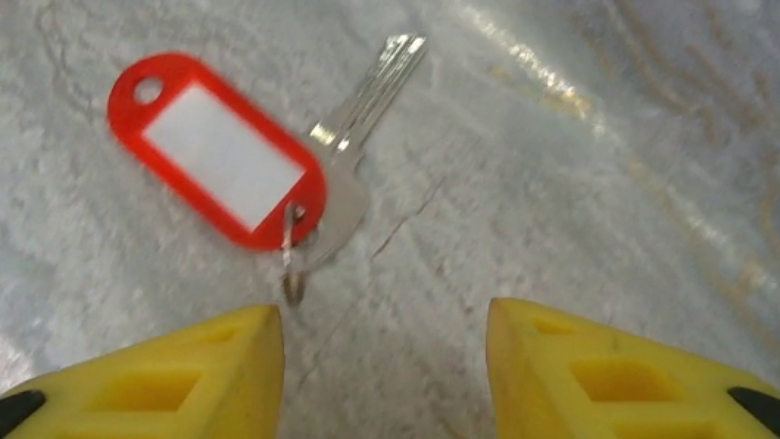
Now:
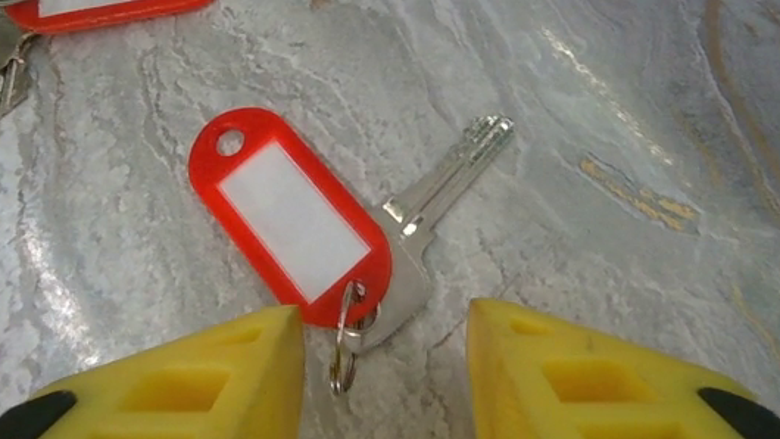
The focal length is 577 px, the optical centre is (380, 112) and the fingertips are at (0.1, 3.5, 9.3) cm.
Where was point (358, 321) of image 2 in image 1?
[301, 239]
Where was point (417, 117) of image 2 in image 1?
[332, 44]
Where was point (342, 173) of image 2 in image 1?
[266, 106]
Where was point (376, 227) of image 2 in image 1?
[307, 152]
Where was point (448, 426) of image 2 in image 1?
[397, 321]
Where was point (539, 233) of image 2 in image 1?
[459, 138]
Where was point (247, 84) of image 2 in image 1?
[158, 31]
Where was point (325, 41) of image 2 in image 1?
out of view
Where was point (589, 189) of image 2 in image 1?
[499, 93]
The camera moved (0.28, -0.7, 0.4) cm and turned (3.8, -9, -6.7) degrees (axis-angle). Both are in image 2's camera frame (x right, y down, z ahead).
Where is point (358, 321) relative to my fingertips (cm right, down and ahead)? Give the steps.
Match in image 1: (301, 239)
Lens distortion: small
Corrected for the turn = (301, 239) rotated by (-3.8, 9, 6.7) degrees = (375, 273)
Disparity in y = 273 − 321 = -48 px
Pixels from centre = 273 − 112 = 161 px
Depth = (focal length × move down − pixels from centre × move ahead) / disparity = (577 × (-0.7) − 161 × 0.4) / (-48) = (-403.9 − 64.4) / (-48) = -468.3 / (-48) = 9.8 cm
Right of the camera = (x − centre x) × depth / focal length = (358 − 380) × 9.8 / 577 = -0.4 cm
Down from the camera = (y − centre y) × depth / focal length = (321 − 112) × 9.8 / 577 = 3.5 cm
From the fingertips = (right, down, depth) − fingertips = (-0.4, 3.5, 9.8) − (0.1, 3.5, 9.3) = (-0.5, 0.0, 0.5) cm
Between the fingers? yes
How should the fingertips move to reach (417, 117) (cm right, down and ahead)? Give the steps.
Match in image 1: (332, 44)
Lens distortion: small
Corrected for the turn = (332, 44) rotated by (-3.8, 9, 6.7) degrees = (429, 83)
Disparity in y = 83 − 117 = -34 px
Pixels from centre = 83 − 112 = -29 px
Depth = (focal length × move down − pixels from centre × move ahead) / disparity = (577 × (-0.7) − (-29) × 0.4) / (-34) = (-403.9 − (-11.6)) / (-34) = -392.3 / (-34) = 11.5 cm
Right of the camera = (x − centre x) × depth / focal length = (417 − 380) × 11.5 / 577 = 0.7 cm
Down from the camera = (y − centre y) × depth / focal length = (117 − 112) × 11.5 / 577 = 0.1 cm
From the fingertips = (right, down, depth) − fingertips = (0.7, 0.1, 11.5) − (0.1, 3.5, 9.3) = (0.6, -3.4, 2.2) cm
Between the fingers? no
